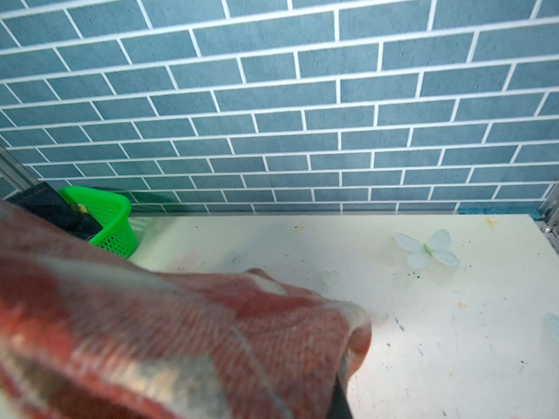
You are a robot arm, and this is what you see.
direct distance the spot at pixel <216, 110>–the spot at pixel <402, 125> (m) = 0.33
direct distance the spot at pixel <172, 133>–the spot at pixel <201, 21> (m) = 0.21
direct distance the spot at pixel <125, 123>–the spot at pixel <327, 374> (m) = 0.60
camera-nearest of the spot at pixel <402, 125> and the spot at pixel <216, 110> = spot at pixel <402, 125>
